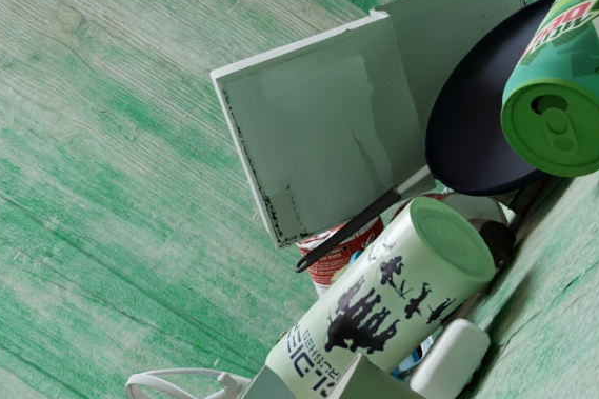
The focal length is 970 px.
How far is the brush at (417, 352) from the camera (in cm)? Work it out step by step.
Edges: (340, 270), (418, 364)
Real size parallel to the image plane ~ 10.0 cm
Apparent size = sqrt((418 - 340)**2 + (364 - 270)**2) = 122 px
Distance from the camera = focal length * real size / apparent size = 970 * 10.0 / 122 = 79.5 cm
